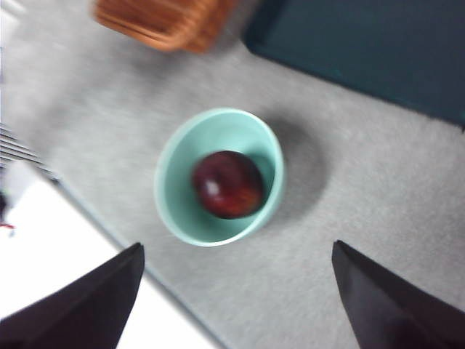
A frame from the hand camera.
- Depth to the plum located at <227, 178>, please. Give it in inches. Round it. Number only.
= 10
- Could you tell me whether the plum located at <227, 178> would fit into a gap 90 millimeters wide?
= yes
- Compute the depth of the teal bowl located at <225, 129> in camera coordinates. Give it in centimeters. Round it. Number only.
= 30
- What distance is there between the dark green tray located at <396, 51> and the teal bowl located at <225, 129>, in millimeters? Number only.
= 164
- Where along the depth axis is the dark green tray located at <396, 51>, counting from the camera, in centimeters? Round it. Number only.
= 29
